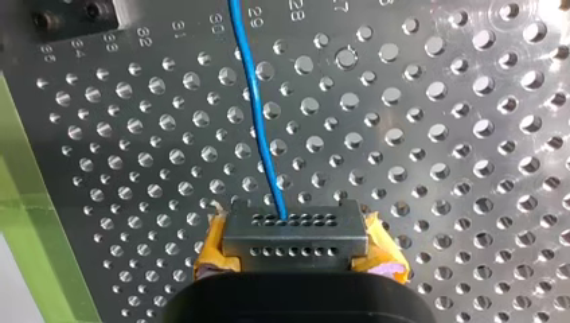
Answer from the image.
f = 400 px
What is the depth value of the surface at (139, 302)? The surface at (139, 302) has a depth from the camera of 28.1 cm.
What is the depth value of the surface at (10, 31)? The surface at (10, 31) has a depth from the camera of 22.1 cm.
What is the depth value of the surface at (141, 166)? The surface at (141, 166) has a depth from the camera of 23.7 cm.
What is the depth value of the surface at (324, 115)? The surface at (324, 115) has a depth from the camera of 20.4 cm.
